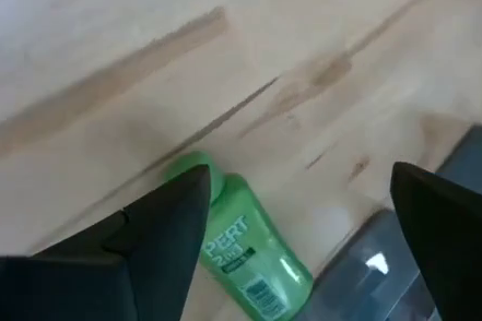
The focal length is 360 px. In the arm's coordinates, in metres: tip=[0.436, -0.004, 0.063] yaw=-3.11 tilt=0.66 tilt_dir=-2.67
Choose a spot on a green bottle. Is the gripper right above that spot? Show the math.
Green bottle: at (247, 256)
Going straight down, the gripper lands at: (210, 149)
Offset right in the picture ≈ 0.007 m
Offset up in the picture ≈ -0.045 m
Picture right, in the arm's axes = (cos(yaw), sin(yaw)) = (cos(-3.11), sin(-3.11)) = (-1.000, -0.032)
Picture up, in the arm's axes = (-sin(yaw), cos(yaw)) = (0.032, -1.000)
Move = offset right × picture right + offset up × picture up = 0.007 × (-1.000, -0.032) + (-0.045) × (0.032, -1.000) = (-0.008, 0.045) m
Goal = tip + move = (0.436, -0.004) + (-0.008, 0.045) = (0.428, 0.041) m
Distance to move = √((-0.008)² + 0.045²) = 0.046 m
Lined up (within 0.02 m)? 0.046 ≥ 0.02, so no
